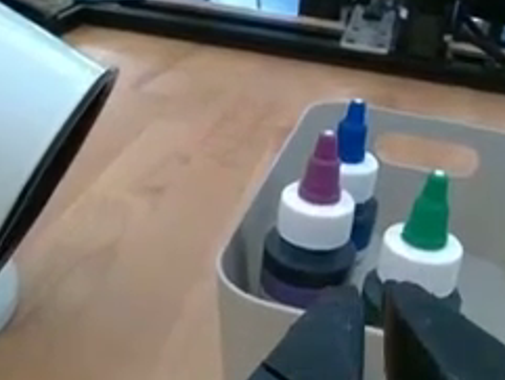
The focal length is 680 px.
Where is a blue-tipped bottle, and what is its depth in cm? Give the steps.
Position in the image: (361, 164)
Opposite edges: (355, 99), (363, 250)
Size in the image = √((363 - 355)² + (250 - 99)²) = 151 px
Actual size ≈ 6.5 cm
Depth = focal length · actual size / size in the image = 680 · 6.5 / 151 = 29.3 cm
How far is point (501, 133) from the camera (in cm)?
37.8
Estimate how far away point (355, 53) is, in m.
0.71
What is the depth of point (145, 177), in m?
0.46
